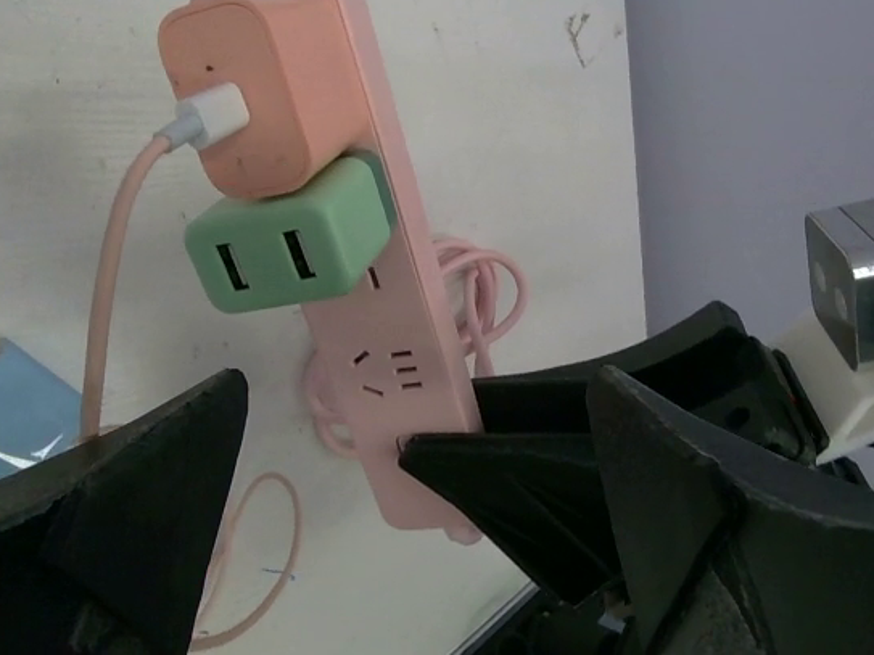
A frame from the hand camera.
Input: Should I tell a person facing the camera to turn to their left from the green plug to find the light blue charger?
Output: No.
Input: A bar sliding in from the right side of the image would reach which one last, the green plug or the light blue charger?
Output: The light blue charger.
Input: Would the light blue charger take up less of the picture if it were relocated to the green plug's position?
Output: No.
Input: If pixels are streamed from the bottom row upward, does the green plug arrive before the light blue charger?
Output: No.
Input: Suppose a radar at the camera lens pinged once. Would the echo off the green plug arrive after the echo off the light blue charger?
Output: No.
